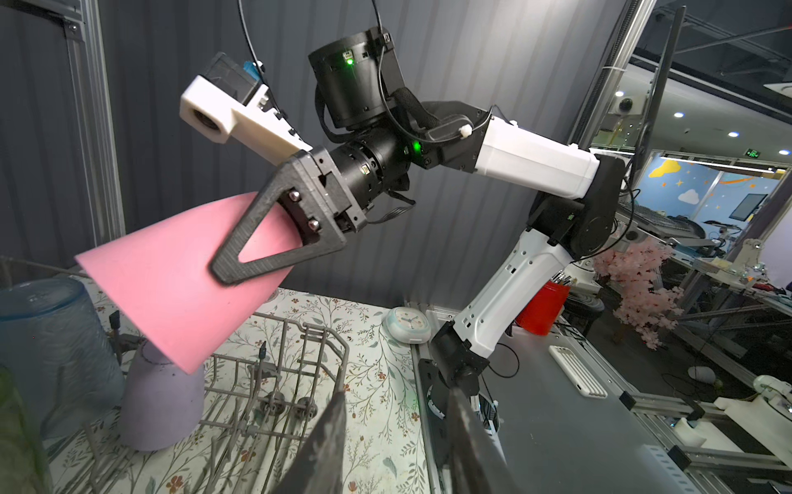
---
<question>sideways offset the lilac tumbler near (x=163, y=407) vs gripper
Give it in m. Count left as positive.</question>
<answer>0.244</answer>
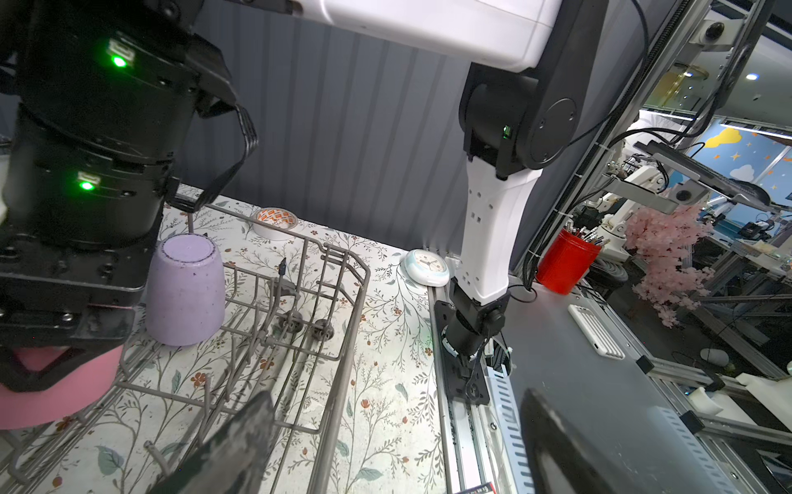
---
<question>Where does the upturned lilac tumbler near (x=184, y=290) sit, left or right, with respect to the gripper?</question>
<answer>left</answer>
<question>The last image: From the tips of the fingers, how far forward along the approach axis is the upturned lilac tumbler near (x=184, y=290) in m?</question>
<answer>0.177</answer>
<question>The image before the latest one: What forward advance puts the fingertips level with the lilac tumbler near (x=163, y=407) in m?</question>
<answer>0.132</answer>
